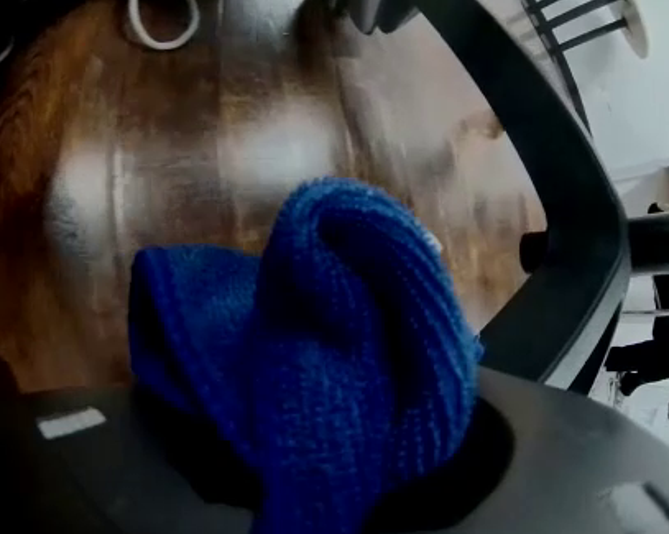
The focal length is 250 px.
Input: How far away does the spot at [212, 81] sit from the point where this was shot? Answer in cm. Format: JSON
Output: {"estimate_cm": 13.1}
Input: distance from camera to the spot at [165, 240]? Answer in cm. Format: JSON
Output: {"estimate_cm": 12.9}
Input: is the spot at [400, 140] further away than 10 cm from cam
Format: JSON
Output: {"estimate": true}
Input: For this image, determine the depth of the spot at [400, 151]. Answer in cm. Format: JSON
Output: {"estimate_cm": 21.7}
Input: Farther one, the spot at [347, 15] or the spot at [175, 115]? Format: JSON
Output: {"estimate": "spot at [347, 15]"}
